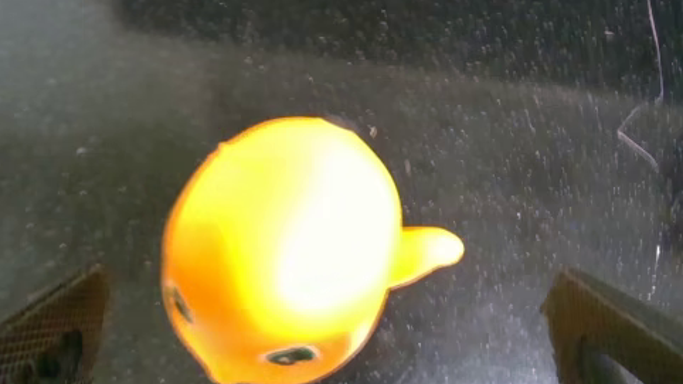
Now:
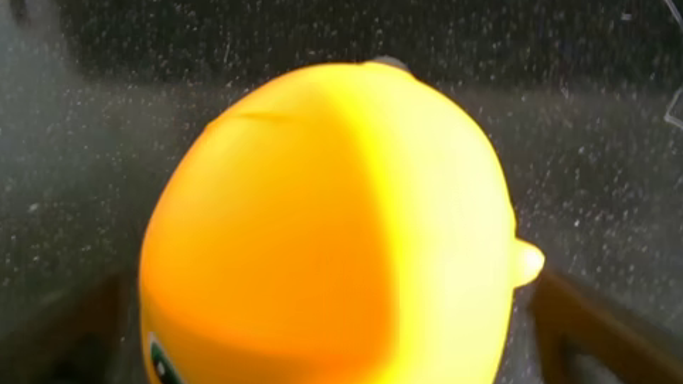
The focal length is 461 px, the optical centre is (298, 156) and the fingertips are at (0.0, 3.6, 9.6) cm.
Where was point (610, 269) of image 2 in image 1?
[536, 255]
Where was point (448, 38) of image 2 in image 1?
[443, 37]
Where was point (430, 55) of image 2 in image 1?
[424, 51]
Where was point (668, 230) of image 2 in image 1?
[592, 228]
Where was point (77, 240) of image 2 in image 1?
[115, 181]
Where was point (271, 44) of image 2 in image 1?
[287, 26]
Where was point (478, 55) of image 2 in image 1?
[467, 56]
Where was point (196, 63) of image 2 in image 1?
[220, 36]
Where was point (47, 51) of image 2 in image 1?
[93, 11]
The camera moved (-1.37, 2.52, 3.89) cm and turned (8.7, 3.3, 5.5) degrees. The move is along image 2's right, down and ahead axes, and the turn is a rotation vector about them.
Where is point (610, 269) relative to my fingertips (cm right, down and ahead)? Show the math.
Same point in image 1: (536, 255)
Lens distortion: small
Without the rotation = (536, 255) rotated by (-8.7, -3.3, -5.5) degrees = (524, 304)
Disparity in x = 524 - 610 = -86 px
Pixels from centre = 524 - 298 = 226 px
Depth = (focal length * move right - pixels from centre * move ahead) / disparity = (461 * (-1.37) - 226 * 3.89) / (-86) = (-631.57 - 879.14) / (-86) = -1510.71 / (-86) = 17.6 cm
Right of the camera = (x - centre x) * depth / focal length = (610 - 298) * 17.6 / 461 = 11.9 cm
Down from the camera = (y - centre y) * depth / focal length = (269 - 156) * 17.6 / 461 = 4.3 cm
From the fingertips = (right, down, depth) - fingertips = (11.9, 4.3, 17.6) - (0.0, 3.6, 9.6) = (11.9, 0.7, 8.0) cm
Between the fingers? no
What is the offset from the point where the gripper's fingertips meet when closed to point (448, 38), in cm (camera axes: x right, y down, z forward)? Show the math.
Same point in image 1: (443, 37)
Lens distortion: small
Without the rotation = (443, 37) rotated by (-8.7, -3.3, -5.5) degrees = (402, 99)
Disparity in y = 99 - 38 = 61 px
Pixels from centre = 99 - 156 = -57 px
Depth = (focal length * move down - pixels from centre * move ahead) / disparity = (461 * 2.52 - (-57) * 3.89) / 61 = (1161.72 - (-221.73)) / 61 = 1383.45 / 61 = 22.7 cm
Right of the camera = (x - centre x) * depth / focal length = (448 - 298) * 22.7 / 461 = 7.4 cm
Down from the camera = (y - centre y) * depth / focal length = (38 - 156) * 22.7 / 461 = -5.8 cm
From the fingertips = (right, down, depth) - fingertips = (7.4, -5.8, 22.7) - (0.0, 3.6, 9.6) = (7.4, -9.4, 13.1) cm
Between the fingers? no
